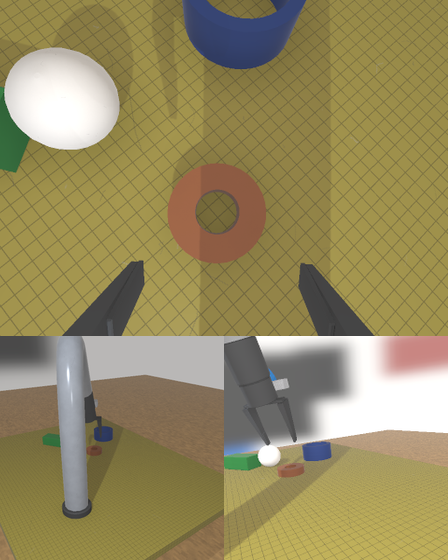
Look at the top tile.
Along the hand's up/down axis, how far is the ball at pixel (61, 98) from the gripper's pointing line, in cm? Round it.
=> Up by 8 cm
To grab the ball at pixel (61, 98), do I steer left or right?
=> Left
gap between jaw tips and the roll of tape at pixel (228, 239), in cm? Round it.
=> 7 cm
